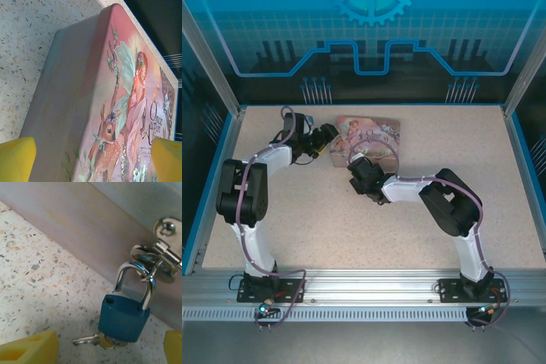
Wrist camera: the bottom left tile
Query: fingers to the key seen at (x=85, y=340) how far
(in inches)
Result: 0.9
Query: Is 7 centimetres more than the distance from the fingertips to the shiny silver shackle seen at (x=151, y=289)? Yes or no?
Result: Yes.
